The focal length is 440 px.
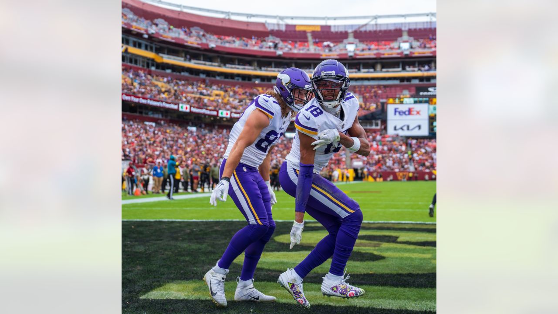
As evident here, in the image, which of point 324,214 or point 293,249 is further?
point 293,249

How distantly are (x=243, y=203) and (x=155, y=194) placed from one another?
15299mm

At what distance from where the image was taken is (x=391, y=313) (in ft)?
11.2

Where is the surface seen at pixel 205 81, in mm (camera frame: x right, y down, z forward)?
(-7597, -7871, 46125)

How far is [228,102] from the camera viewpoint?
142 feet

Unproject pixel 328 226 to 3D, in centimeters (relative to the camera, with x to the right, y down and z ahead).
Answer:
(45, 64, 407)

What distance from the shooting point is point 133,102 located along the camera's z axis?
34501mm

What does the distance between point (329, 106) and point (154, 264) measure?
3078 millimetres

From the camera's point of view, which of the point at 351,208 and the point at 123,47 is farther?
the point at 123,47

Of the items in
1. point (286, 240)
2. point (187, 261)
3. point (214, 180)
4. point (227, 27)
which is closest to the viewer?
point (187, 261)

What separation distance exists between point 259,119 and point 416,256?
3174 mm

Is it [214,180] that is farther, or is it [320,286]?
[214,180]

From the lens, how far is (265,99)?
3.85 meters

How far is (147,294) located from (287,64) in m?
48.7

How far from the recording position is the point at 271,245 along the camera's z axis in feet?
22.1

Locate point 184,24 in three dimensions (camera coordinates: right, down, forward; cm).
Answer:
(-1021, -1433, 4816)

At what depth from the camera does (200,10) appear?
5084 cm

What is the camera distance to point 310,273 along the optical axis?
5039 mm

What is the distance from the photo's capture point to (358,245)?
6.61m

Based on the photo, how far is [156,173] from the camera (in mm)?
18328

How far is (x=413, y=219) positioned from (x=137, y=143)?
79.7 feet

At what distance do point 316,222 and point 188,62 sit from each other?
38.0 m

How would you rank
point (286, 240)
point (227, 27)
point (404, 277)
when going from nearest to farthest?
point (404, 277), point (286, 240), point (227, 27)
